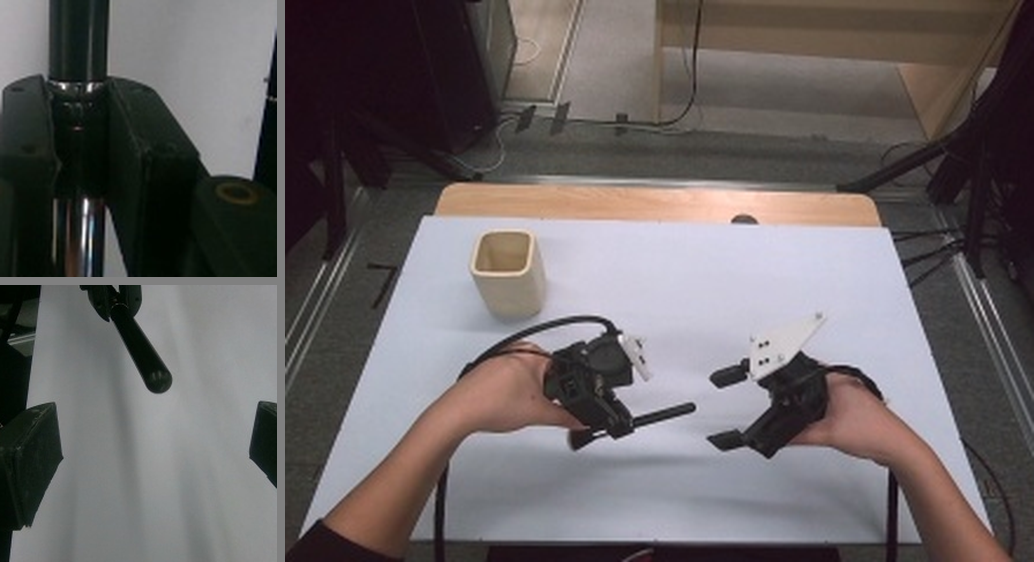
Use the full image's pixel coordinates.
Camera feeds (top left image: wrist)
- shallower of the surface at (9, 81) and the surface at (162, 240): surface at (162, 240)
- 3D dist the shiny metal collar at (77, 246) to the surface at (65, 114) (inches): 1.0
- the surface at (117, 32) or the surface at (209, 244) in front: surface at (209, 244)
